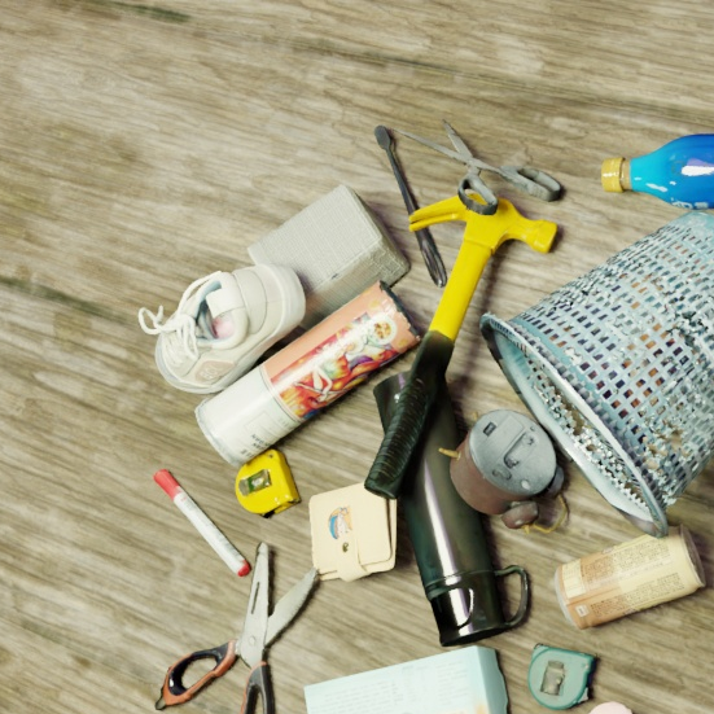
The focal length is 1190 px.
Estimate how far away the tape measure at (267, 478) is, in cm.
114.4
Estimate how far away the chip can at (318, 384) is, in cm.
111.5
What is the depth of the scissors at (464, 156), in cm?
110.1
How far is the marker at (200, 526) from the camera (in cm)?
116.7
